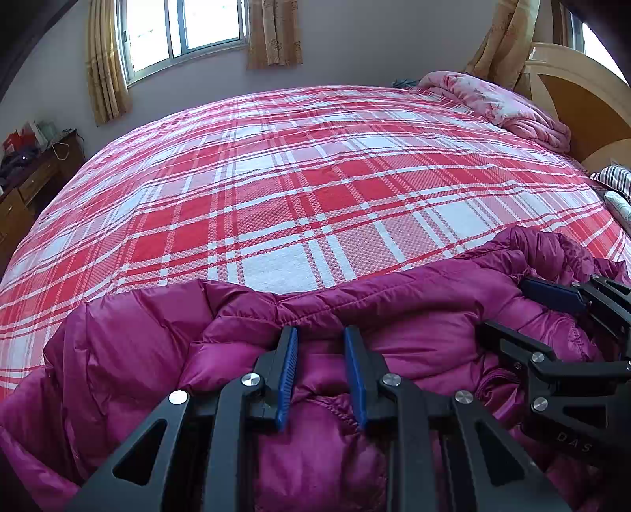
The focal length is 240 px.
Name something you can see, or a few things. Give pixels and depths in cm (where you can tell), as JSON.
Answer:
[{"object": "magenta puffer jacket", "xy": [414, 323], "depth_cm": 11.8}, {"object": "pink quilt", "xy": [501, 106]}, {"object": "bed", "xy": [316, 189], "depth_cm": 21.2}, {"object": "wooden headboard", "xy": [584, 99]}]

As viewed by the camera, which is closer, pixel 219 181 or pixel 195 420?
pixel 195 420

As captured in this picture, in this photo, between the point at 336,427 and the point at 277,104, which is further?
the point at 277,104

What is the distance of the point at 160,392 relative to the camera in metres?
0.079

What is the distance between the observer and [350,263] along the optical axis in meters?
0.156

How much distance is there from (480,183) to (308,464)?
0.306 m

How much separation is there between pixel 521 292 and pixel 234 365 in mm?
183

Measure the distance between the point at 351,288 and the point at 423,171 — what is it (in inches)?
7.50

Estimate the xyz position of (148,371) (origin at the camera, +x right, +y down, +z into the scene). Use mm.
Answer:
(-73, 43, 79)

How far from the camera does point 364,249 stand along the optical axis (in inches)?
6.44

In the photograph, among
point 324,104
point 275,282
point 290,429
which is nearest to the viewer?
point 290,429

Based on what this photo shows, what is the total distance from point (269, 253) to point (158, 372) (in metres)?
0.106

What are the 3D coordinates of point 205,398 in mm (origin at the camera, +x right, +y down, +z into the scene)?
(-39, 45, 69)

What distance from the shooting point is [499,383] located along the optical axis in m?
0.092

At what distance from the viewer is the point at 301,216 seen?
7.40 inches

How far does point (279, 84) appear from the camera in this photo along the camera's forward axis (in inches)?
52.04

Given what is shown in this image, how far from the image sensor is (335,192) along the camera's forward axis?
0.208 m

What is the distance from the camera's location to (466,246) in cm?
16.1
